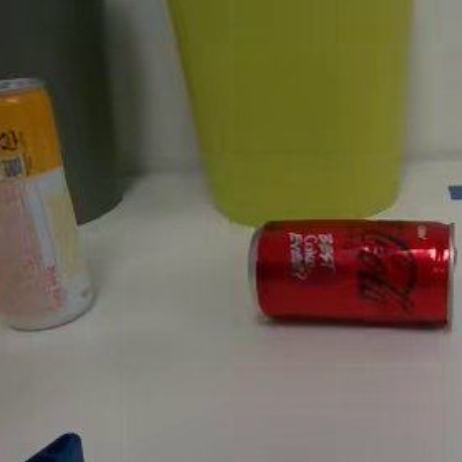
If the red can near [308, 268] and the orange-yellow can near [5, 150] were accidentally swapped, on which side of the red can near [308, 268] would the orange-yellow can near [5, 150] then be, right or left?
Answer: Right
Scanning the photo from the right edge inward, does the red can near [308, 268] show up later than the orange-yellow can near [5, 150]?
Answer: No
